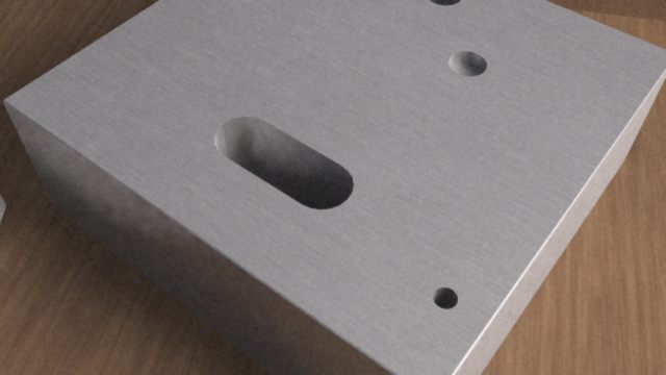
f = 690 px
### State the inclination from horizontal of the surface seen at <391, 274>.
approx. 0°

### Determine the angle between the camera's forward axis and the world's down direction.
approx. 39°

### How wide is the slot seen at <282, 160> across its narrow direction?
approx. 2 centimeters

